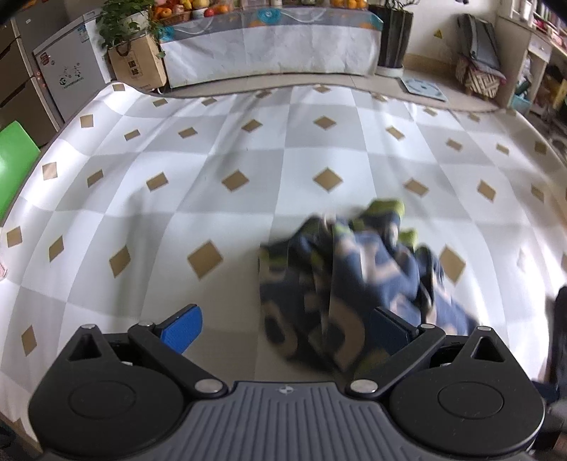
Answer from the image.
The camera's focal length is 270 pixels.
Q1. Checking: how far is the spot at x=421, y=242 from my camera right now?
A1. 349 mm.

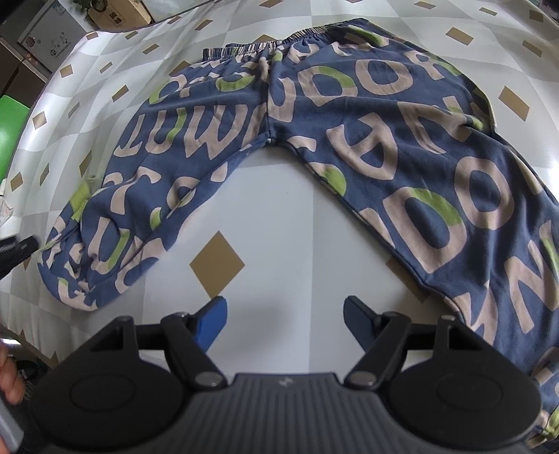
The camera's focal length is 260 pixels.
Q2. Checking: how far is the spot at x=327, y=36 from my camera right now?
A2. 300 mm.

